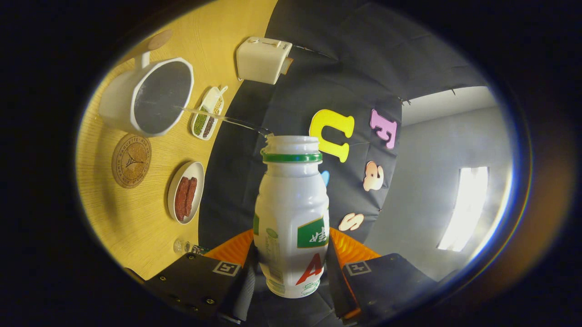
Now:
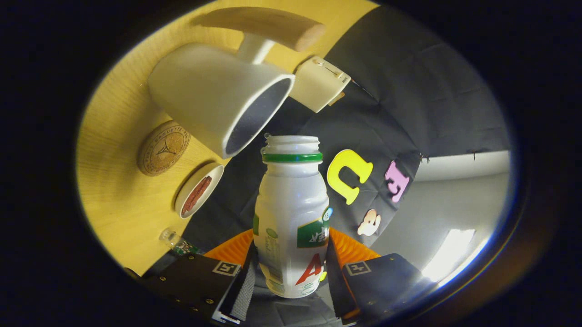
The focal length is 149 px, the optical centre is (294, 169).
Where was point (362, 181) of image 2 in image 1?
[348, 136]
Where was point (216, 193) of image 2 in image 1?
[207, 191]
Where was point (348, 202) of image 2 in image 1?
[342, 160]
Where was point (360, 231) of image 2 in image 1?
[366, 187]
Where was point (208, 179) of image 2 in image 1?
[192, 180]
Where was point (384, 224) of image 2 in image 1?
[389, 173]
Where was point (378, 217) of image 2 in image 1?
[379, 168]
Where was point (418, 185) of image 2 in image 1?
[408, 127]
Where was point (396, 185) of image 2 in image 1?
[385, 132]
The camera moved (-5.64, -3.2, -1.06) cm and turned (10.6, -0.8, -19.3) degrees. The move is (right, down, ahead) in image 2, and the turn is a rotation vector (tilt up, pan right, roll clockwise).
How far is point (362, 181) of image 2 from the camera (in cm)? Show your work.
Match in image 1: (348, 136)
Lens distortion: too large to triangulate
Depth by eye ≈ 88.4 cm
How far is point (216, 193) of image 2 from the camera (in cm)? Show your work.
Match in image 1: (207, 191)
Lens distortion: too large to triangulate
Depth by eye ≈ 64.7 cm
